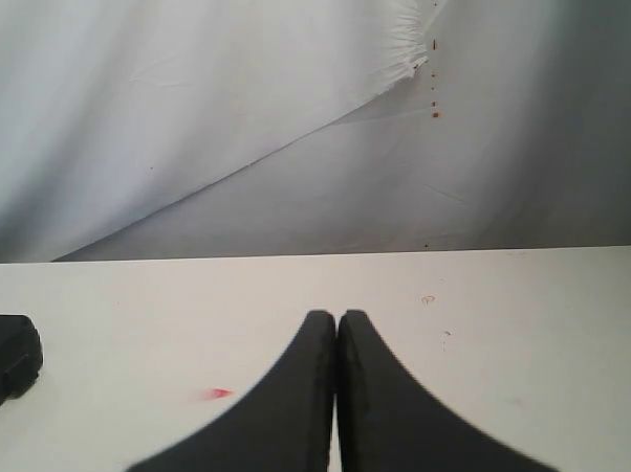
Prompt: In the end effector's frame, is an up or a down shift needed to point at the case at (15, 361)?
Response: Down.

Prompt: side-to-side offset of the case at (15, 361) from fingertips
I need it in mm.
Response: 255 mm to the left.

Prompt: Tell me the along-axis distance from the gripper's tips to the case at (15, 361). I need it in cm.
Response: 26.4 cm.

